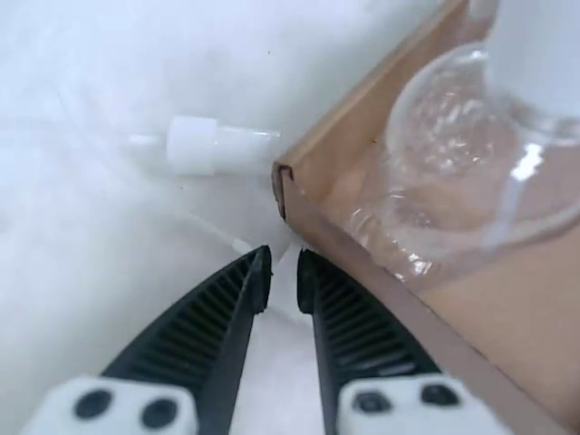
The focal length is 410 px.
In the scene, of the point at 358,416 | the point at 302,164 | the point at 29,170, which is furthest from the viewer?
the point at 29,170

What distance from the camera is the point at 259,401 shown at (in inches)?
5.79

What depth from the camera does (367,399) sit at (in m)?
0.08

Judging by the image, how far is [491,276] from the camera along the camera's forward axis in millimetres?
166

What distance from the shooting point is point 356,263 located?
0.13 meters

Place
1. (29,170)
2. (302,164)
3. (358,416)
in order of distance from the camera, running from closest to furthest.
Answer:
(358,416)
(302,164)
(29,170)

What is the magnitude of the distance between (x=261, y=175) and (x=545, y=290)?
0.411 feet

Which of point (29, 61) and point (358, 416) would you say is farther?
point (29, 61)

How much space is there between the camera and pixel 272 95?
0.636 ft

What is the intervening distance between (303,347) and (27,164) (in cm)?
14.0

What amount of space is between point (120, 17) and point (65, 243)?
11.9cm

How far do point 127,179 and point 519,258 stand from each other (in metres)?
0.17

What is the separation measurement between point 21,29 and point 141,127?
87 millimetres

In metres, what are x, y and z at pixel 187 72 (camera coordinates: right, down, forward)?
(-0.052, -0.069, 0.196)

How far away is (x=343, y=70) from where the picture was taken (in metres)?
0.20

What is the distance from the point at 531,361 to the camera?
0.508 feet

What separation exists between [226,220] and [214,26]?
105 mm

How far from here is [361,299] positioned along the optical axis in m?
0.11

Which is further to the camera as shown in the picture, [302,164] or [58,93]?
[58,93]

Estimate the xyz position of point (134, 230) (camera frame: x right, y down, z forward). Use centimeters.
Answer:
(-6.6, 0.5, 16.7)

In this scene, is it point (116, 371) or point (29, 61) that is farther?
point (29, 61)

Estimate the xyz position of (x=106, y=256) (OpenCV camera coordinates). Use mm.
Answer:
(-76, 15, 163)

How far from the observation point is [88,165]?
0.580 feet
